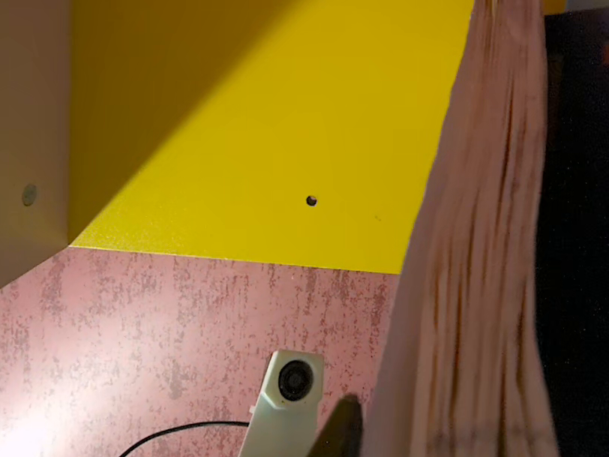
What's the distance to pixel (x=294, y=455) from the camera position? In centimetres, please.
34.0 centimetres.

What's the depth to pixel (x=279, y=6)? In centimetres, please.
26.2 centimetres.

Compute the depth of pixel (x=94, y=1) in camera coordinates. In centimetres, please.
27.7 centimetres.

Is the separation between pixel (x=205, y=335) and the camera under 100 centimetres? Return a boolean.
True

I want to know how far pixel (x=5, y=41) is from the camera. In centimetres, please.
24.2 centimetres.

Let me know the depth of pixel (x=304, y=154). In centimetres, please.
28.3 centimetres.

